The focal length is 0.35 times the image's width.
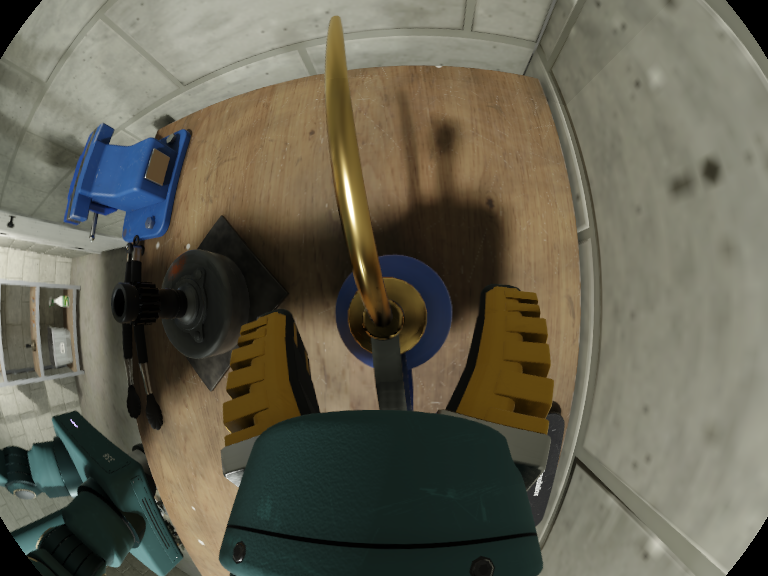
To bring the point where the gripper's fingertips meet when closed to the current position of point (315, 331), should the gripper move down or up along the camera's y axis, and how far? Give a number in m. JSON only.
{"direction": "down", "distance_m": 0.021}

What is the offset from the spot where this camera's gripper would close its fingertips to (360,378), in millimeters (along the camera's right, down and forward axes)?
(-23, 64, 125)

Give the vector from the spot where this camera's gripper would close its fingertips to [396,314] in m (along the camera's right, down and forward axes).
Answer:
(0.004, -0.010, -0.005)

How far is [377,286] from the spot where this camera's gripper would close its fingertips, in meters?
0.037

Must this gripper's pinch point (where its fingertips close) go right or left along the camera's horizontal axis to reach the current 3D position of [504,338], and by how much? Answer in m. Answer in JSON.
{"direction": "right", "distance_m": 0.036}

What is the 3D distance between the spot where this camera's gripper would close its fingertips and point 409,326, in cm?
1.6

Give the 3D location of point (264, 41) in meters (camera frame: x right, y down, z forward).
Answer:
(-0.163, -0.336, 0.231)

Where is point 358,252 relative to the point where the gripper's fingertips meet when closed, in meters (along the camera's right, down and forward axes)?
(-0.009, -0.031, -0.039)

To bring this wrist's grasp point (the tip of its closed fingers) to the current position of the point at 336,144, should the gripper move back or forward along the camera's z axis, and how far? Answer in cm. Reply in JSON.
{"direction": "back", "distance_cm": 5.1}

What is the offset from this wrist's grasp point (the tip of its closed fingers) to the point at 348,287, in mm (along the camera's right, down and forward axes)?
(-24, -21, 51)

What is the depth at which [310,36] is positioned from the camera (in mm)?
238

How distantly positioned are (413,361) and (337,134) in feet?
0.440

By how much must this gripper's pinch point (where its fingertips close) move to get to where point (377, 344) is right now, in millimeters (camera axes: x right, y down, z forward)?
(-4, 3, -3)

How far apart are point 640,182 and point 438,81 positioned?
244 millimetres

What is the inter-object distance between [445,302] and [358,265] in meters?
0.096

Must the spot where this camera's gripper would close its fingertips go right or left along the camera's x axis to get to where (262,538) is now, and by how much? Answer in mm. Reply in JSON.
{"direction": "left", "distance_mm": 19}

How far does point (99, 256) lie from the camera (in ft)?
4.624

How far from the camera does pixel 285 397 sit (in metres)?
0.071

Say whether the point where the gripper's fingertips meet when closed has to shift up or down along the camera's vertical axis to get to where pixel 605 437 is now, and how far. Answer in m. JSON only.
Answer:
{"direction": "down", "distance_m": 0.112}

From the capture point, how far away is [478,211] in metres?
0.238
